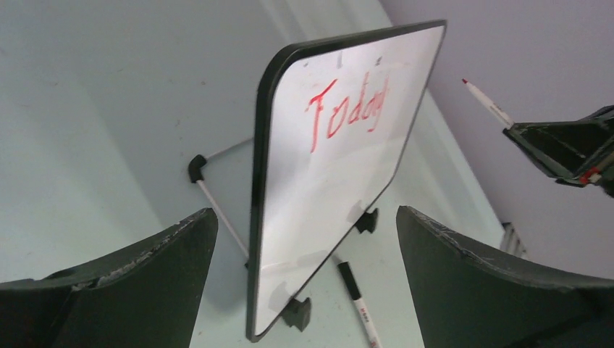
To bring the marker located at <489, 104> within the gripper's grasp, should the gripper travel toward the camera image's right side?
yes
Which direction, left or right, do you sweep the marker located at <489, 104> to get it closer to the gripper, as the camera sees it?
left
